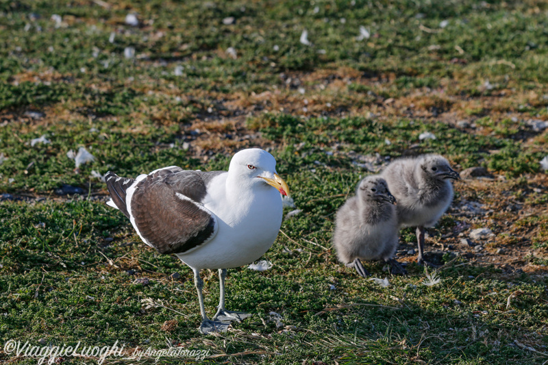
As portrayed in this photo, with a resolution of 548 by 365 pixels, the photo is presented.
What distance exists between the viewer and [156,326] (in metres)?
9.36

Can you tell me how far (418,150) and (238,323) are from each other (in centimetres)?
673

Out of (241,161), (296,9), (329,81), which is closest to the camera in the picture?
(241,161)

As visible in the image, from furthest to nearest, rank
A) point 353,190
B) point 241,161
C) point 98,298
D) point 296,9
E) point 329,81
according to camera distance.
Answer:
point 296,9
point 329,81
point 353,190
point 98,298
point 241,161

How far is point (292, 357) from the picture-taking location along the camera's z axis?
843cm

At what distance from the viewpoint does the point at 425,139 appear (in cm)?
1589

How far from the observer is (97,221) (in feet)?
40.3

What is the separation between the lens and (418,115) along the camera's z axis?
57.8 ft

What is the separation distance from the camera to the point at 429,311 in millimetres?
9805

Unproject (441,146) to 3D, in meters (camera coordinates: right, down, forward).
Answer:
(2.39, -0.51, 15.59)

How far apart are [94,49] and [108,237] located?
9.91 m

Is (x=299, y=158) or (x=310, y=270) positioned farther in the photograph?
(x=299, y=158)

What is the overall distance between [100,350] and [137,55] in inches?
524

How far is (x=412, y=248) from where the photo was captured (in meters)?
12.3

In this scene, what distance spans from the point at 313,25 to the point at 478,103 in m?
6.31

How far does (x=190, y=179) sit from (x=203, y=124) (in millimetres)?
7357

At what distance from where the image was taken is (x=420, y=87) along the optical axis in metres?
19.6

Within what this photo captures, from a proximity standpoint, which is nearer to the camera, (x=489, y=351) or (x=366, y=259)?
(x=489, y=351)

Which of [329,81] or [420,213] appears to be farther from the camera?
[329,81]

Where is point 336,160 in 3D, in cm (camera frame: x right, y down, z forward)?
(86, -30, 1494)

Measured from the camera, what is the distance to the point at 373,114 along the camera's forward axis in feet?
57.1

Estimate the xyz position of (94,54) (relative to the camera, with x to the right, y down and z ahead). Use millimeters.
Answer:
(-3438, -2459, 20953)

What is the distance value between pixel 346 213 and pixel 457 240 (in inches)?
58.7
